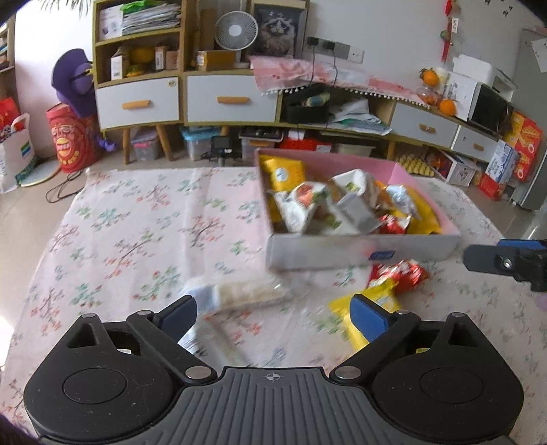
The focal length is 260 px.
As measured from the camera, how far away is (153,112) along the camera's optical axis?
0.839 metres

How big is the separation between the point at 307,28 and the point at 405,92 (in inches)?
21.90

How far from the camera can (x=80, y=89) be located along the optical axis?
70.5 cm

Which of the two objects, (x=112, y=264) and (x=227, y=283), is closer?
(x=227, y=283)

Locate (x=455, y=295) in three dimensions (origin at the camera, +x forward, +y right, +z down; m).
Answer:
(0.245, 0.217, 0.072)

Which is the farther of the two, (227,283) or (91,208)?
(91,208)

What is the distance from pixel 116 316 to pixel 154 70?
107.6 centimetres

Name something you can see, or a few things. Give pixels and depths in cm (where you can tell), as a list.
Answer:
- pale clear-wrapped packet (239, 294)
- red packet (400, 274): 22.0 cm
- yellow packet (378, 294): 21.0 cm
- shallow box (342, 253): 24.7 cm

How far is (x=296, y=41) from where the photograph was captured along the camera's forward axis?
934 mm

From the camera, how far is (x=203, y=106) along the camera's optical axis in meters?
0.873

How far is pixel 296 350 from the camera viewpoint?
19.5 centimetres

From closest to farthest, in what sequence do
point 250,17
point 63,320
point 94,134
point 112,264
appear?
point 63,320 → point 112,264 → point 250,17 → point 94,134

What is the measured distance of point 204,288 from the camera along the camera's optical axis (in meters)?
0.202

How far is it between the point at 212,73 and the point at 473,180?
1.640 m

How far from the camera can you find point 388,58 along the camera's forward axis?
1.020 m

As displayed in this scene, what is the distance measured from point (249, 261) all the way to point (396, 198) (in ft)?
0.608

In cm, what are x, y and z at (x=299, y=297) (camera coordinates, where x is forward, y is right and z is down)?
(23.5, 2.3, 5.8)

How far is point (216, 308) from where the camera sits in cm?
20.0
